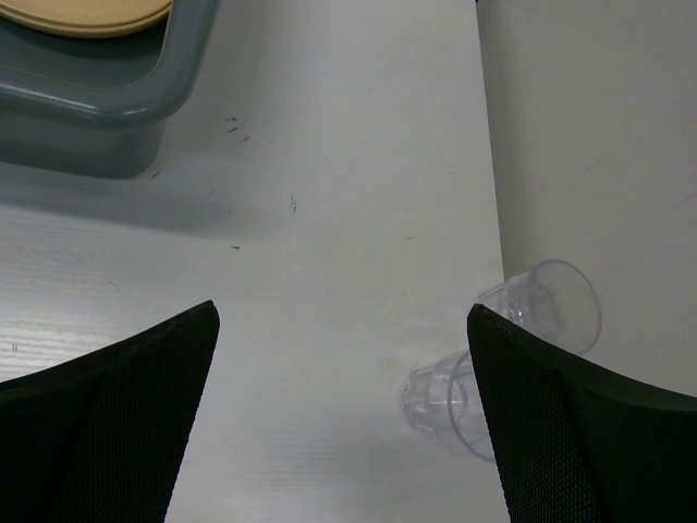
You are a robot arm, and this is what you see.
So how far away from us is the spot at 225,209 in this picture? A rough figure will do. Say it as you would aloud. Three hundred sixty-seven millimetres.
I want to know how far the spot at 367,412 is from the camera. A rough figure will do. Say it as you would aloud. Three hundred sixty-two millimetres.
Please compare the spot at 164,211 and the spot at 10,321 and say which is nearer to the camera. The spot at 10,321.
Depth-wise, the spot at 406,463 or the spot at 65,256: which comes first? The spot at 65,256.
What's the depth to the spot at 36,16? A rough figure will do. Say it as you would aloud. Three hundred twenty millimetres.
